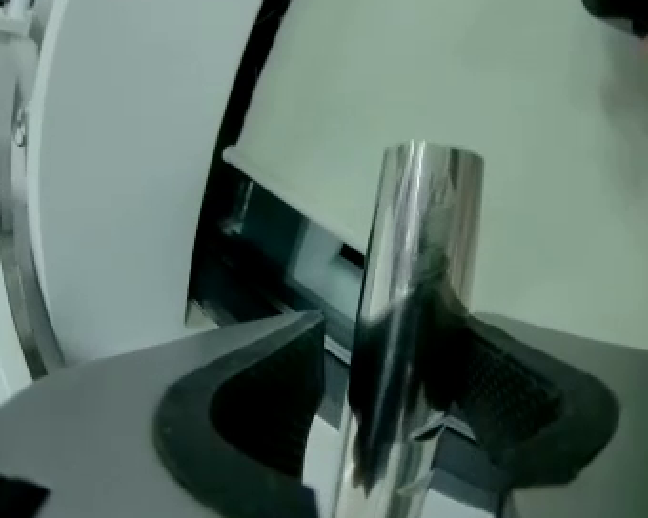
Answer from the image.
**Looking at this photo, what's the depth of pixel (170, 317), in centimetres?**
44.4 cm.

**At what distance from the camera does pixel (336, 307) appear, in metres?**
Roughly 0.598 m.

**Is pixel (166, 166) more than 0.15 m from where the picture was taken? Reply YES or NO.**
YES

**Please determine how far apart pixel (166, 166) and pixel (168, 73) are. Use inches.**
Straight line: 4.1 in.

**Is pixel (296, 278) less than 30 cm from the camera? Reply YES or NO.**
NO

